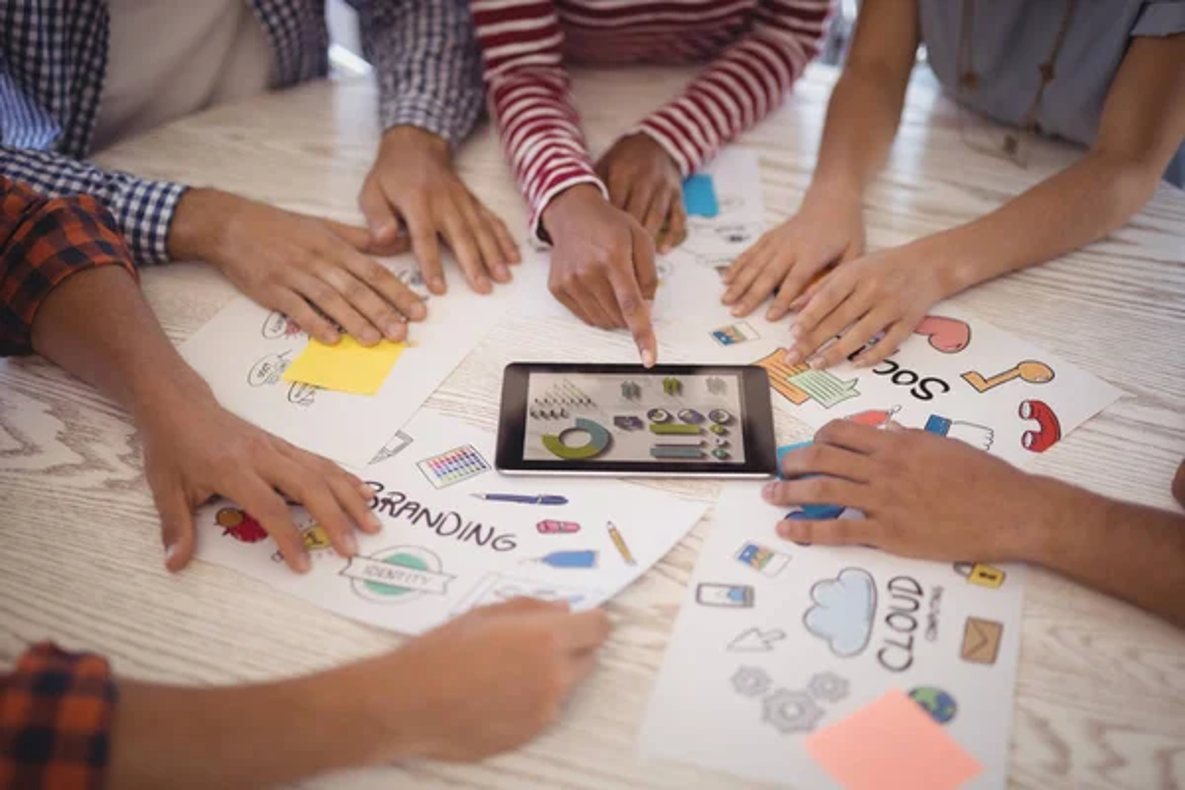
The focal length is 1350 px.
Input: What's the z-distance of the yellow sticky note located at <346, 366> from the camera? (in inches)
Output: Approx. 39.9 in.
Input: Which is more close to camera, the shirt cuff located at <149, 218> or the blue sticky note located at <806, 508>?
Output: The blue sticky note.
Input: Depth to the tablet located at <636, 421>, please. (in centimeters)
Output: Approx. 95.4 cm.
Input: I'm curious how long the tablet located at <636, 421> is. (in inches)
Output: Approx. 7.6 in.
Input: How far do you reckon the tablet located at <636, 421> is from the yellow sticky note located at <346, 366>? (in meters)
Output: Approx. 0.229 m.
